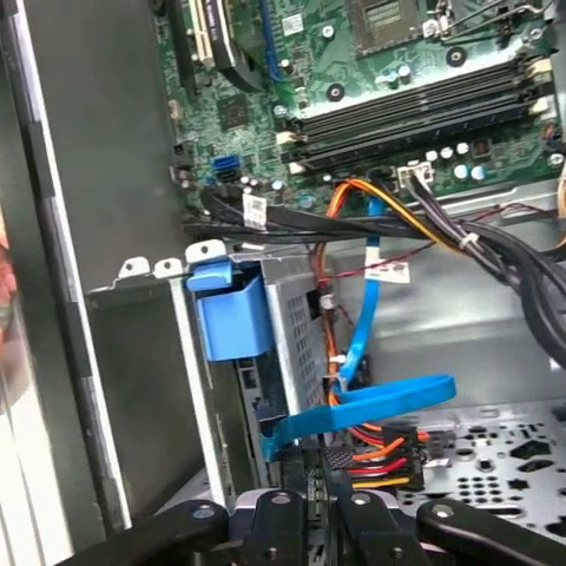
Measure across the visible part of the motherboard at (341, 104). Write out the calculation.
Physical span ≈ 24.5 cm
Endpoints: (169, 106), (554, 103)
Apparent span = √((554 − 169)² + (106 − 103)²) = 385 px
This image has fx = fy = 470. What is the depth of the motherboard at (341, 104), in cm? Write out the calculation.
Depth = focal length × physical span ÷ apparent span = 470 × 24.5 ÷ 385 = 29.9 cm
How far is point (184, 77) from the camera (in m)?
0.326
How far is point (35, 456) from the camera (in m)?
0.432
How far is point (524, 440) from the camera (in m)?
0.271
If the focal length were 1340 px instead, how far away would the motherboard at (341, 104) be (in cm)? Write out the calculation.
Depth = focal length × physical span ÷ apparent span = 1340 × 24.5 ÷ 385 = 85.3 cm
